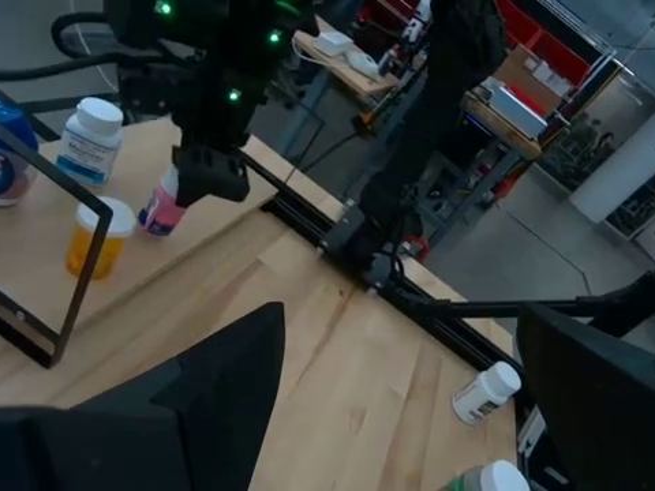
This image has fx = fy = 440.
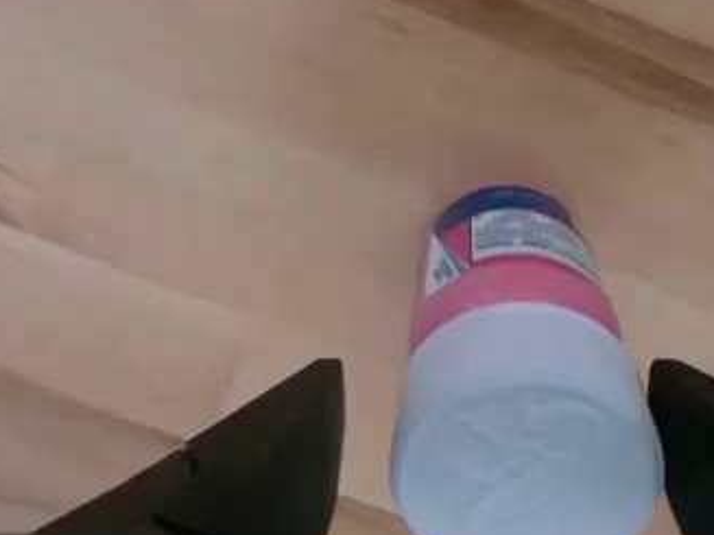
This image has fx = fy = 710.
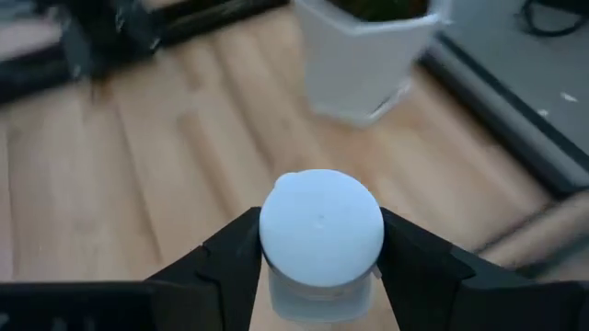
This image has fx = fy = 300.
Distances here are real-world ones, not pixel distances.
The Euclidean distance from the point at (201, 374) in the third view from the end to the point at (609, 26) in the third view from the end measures 5.54 m.
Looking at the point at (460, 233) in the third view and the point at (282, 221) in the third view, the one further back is the point at (460, 233) in the third view.
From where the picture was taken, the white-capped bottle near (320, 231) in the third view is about 0.09 m away.
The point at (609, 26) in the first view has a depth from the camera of 4.23 m.
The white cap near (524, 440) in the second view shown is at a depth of 0.09 m.
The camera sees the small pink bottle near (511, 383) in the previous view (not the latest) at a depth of 0.09 m.
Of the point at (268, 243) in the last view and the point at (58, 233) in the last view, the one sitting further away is the point at (58, 233) in the last view.
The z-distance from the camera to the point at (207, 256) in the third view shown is 0.07 m.
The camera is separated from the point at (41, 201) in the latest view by 0.34 m.
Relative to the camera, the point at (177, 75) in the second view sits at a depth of 0.16 m.
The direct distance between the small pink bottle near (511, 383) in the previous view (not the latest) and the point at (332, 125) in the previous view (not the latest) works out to 0.09 m.
